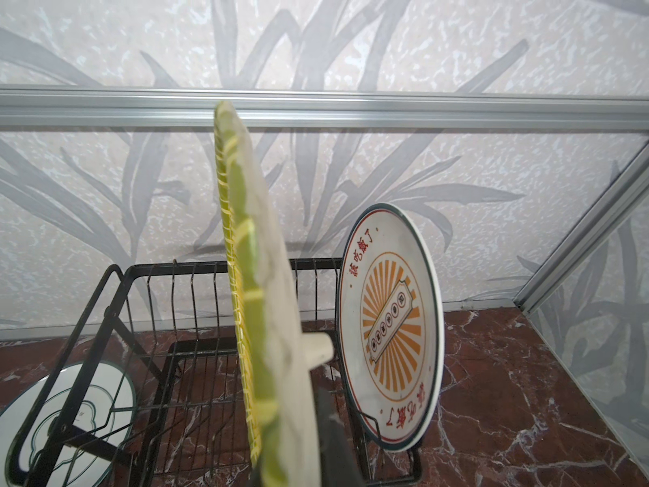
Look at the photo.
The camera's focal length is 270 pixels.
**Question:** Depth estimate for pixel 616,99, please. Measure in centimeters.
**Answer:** Its depth is about 38.0cm.

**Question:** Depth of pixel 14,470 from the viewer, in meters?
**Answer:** Around 0.151m.

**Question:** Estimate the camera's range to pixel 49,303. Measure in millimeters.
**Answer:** It's about 466mm away.

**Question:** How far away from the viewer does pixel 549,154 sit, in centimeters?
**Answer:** 44.6cm.

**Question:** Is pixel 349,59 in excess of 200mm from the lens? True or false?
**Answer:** true

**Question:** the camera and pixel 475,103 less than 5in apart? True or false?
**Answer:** false

